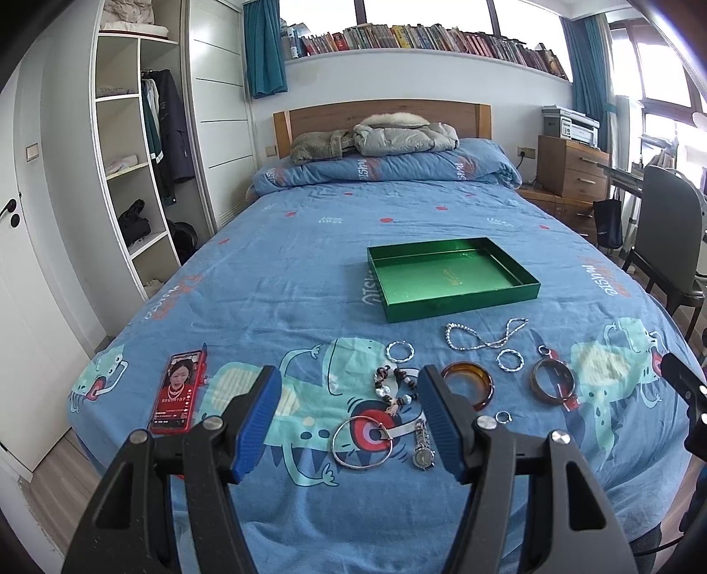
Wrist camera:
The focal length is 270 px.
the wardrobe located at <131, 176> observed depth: 914 mm
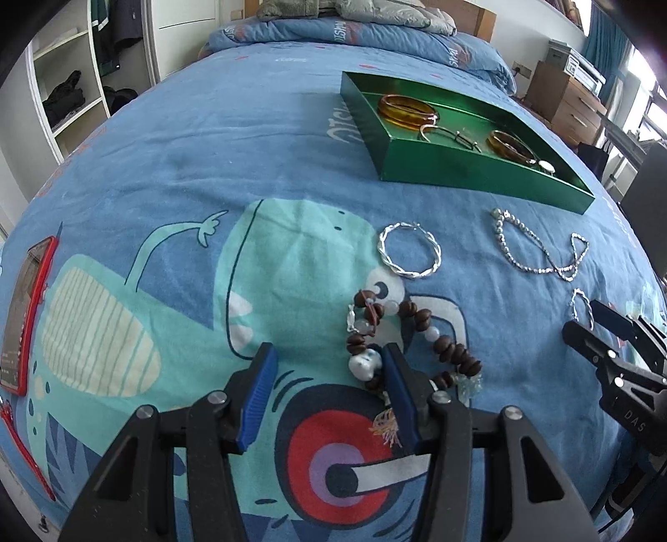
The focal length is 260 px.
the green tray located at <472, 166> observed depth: 158 mm
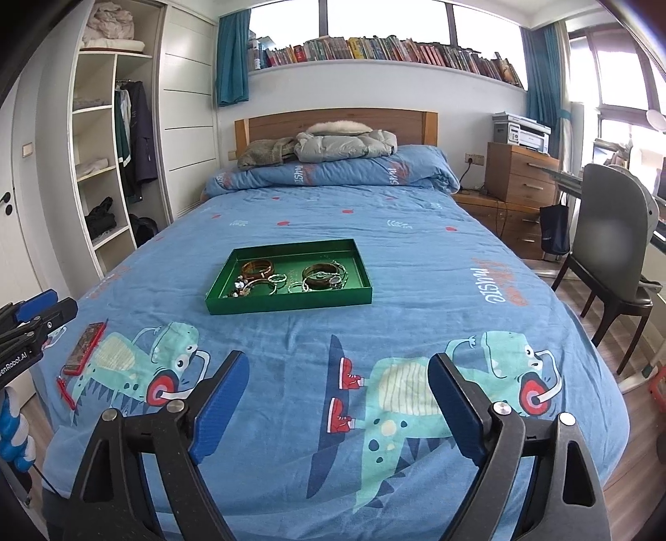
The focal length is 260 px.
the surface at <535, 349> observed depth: 319 mm
